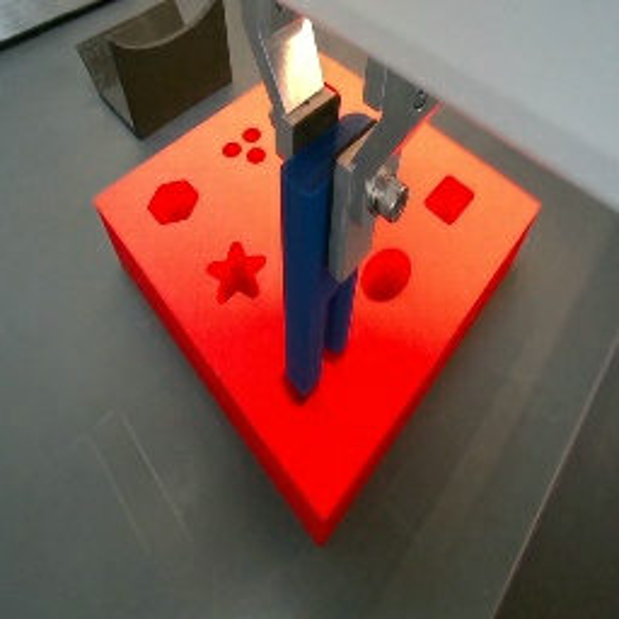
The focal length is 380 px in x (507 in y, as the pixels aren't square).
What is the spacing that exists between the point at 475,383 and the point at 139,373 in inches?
9.17

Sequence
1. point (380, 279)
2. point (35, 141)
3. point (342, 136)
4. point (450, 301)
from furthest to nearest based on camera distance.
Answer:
point (35, 141), point (380, 279), point (450, 301), point (342, 136)

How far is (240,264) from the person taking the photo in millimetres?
254

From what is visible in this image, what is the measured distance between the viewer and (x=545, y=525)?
21.5cm

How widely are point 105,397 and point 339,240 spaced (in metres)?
0.204

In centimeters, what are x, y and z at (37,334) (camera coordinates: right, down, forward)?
(-19.5, 1.3, 27.6)

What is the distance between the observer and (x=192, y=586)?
0.205 metres

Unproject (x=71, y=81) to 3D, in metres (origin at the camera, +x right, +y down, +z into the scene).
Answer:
(-0.262, -0.197, 0.425)

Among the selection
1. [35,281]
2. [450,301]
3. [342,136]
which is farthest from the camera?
[35,281]

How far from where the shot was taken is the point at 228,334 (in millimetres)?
219

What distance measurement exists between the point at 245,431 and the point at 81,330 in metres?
0.149

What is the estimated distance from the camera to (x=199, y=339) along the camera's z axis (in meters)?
0.217

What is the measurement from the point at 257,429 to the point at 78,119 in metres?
0.350

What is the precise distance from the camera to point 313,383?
0.191 meters

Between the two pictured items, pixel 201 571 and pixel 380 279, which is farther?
pixel 380 279

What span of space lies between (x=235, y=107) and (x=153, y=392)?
18.6cm

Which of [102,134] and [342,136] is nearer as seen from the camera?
[342,136]

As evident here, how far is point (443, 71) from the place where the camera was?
0.213 ft

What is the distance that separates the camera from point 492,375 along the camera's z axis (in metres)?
0.263

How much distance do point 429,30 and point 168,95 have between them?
0.372 meters

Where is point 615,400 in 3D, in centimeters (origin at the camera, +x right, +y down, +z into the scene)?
(19.7, 4.2, 23.6)

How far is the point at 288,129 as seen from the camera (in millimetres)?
121

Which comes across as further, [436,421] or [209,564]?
[436,421]
